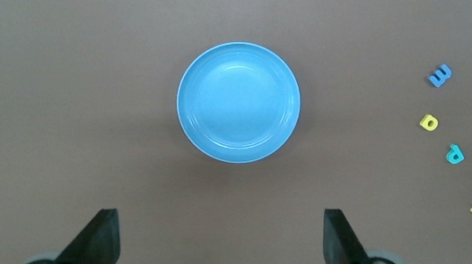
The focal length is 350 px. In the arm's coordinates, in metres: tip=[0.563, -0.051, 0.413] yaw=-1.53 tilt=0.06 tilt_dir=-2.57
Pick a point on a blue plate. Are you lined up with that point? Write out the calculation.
Blue plate: at (238, 92)
Where the gripper would land: (230, 88)
Offset right in the picture ≈ 0.013 m
Offset up in the picture ≈ -0.008 m
Picture right, in the arm's axes = (cos(yaw), sin(yaw)) = (cos(-1.53), sin(-1.53)) = (0.041, -0.999)
Picture up, in the arm's axes = (-sin(yaw), cos(yaw)) = (0.999, 0.041)
Move = offset right × picture right + offset up × picture up = 0.013 × (0.041, -0.999) + (-0.008) × (0.999, 0.041) = (-0.007, -0.013) m
New position = tip + move = (0.563, -0.051) + (-0.007, -0.013) = (0.556, -0.064) m
Length of the move = √((-0.007)² + (-0.013)²) = 0.015 m
Lined up (within 0.02 m)? 0.015 < 0.02, so yes
